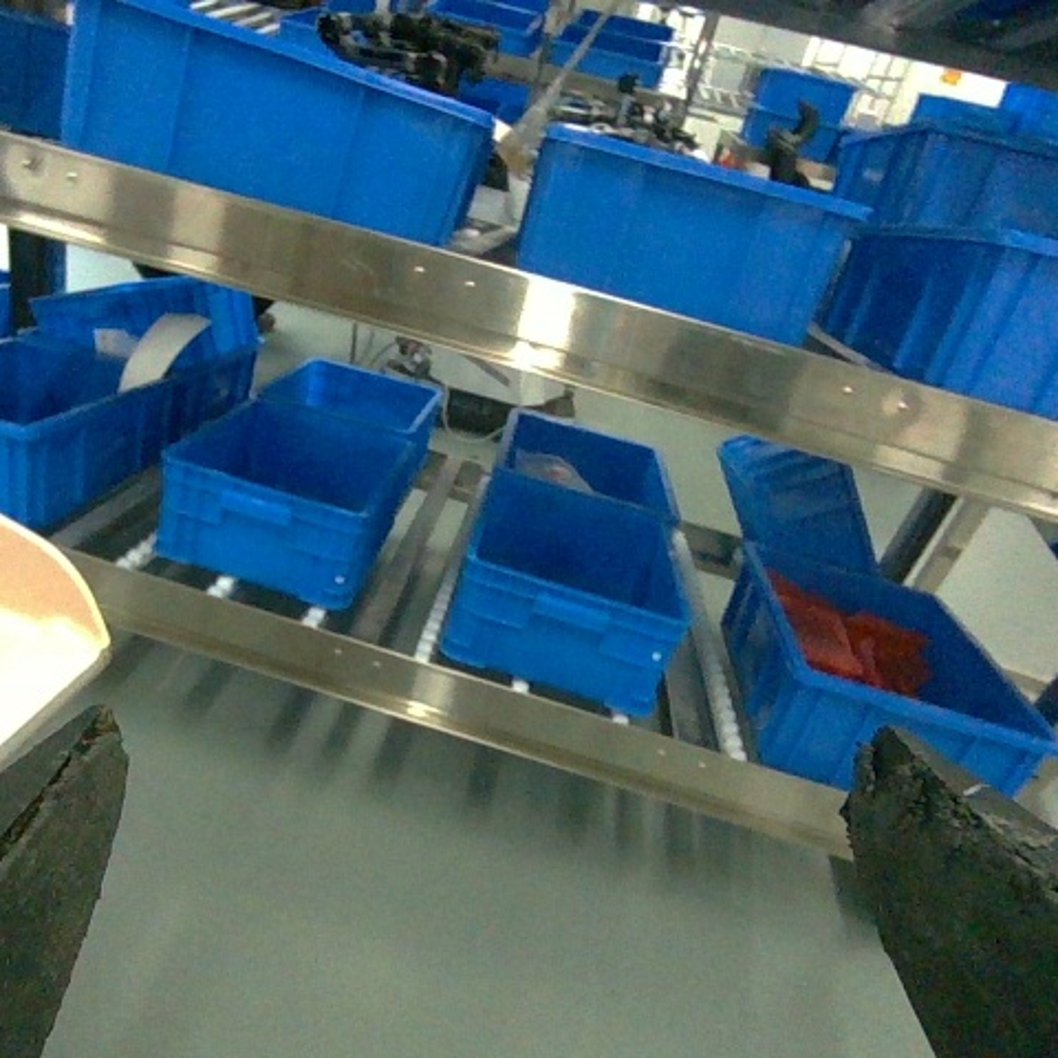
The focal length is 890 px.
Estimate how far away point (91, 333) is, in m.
1.716
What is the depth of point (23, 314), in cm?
199.1
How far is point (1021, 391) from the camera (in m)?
0.891
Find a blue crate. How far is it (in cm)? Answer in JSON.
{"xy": [728, 247], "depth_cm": 92.8}
